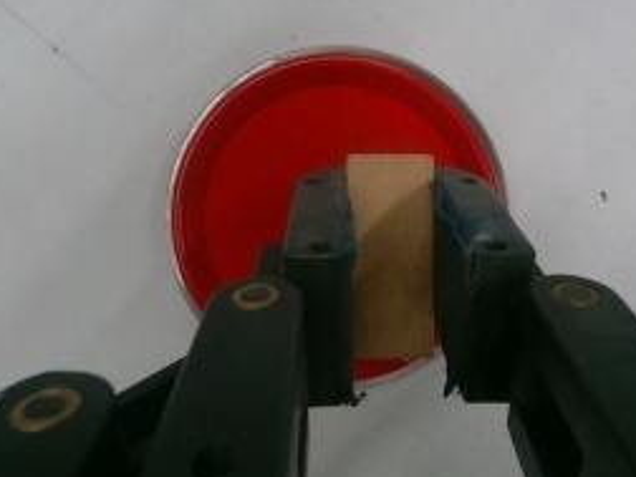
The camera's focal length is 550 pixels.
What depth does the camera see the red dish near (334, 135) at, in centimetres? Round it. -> From the viewpoint of this photo, the red dish near (334, 135) is 13 centimetres away.
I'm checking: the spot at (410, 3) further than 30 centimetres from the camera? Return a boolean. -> False
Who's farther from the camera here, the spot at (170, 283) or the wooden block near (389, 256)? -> Looking at the spot at (170, 283) and the wooden block near (389, 256), the one further back is the spot at (170, 283).
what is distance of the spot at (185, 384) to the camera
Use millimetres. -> From the viewpoint of this photo, the spot at (185, 384) is 61 millimetres away.
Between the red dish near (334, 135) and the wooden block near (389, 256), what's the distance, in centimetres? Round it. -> The actual distance between the red dish near (334, 135) and the wooden block near (389, 256) is close to 4 centimetres.
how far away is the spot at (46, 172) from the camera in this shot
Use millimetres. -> In camera coordinates, the spot at (46, 172) has a depth of 150 millimetres.
